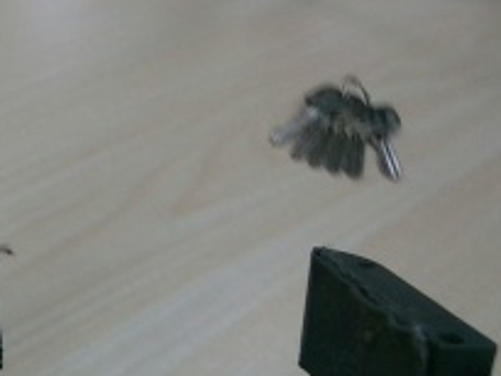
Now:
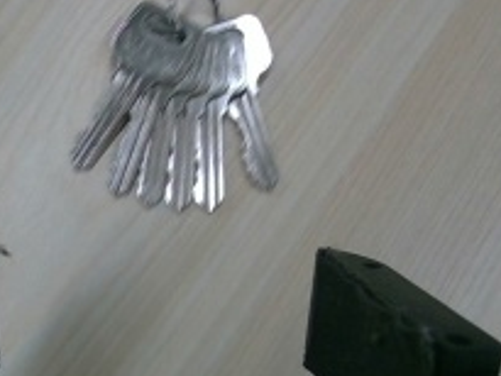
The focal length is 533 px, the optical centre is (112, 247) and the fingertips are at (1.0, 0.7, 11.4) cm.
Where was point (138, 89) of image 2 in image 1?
[320, 114]
